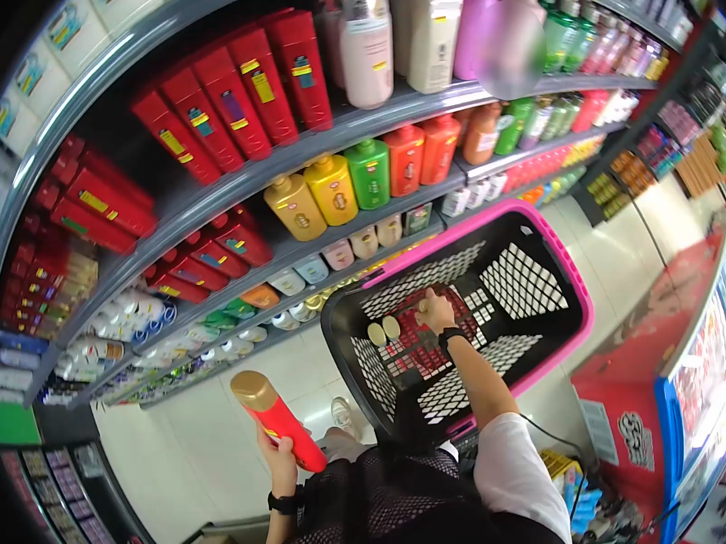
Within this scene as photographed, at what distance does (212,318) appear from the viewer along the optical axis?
2.787ft

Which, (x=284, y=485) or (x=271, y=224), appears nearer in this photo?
(x=284, y=485)

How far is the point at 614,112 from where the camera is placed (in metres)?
0.733

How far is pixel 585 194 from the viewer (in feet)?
4.427

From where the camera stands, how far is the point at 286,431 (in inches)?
12.43

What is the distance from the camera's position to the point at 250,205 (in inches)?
23.57

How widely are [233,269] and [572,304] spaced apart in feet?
2.783

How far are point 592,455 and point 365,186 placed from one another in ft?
6.084

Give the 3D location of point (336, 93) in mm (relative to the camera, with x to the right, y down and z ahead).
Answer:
(-52, -306, 405)

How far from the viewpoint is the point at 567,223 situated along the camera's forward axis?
1.441 meters

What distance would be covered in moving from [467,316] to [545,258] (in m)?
0.398

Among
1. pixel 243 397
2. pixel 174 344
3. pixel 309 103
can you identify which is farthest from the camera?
pixel 174 344

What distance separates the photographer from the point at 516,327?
79.1cm

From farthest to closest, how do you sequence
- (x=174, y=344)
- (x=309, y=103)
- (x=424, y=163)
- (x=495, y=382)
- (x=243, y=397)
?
(x=174, y=344) → (x=424, y=163) → (x=495, y=382) → (x=309, y=103) → (x=243, y=397)

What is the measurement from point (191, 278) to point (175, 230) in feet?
0.713

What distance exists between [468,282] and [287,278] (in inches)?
24.69

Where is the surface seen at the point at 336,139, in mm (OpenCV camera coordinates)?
(-48, -219, 424)

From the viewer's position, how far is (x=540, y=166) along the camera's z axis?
3.060 feet

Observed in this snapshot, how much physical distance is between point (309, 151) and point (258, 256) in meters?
0.331

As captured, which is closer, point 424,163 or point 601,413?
point 424,163

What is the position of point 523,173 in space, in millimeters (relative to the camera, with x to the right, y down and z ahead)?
(631, -404, 928)

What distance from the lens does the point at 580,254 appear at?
4.517 ft
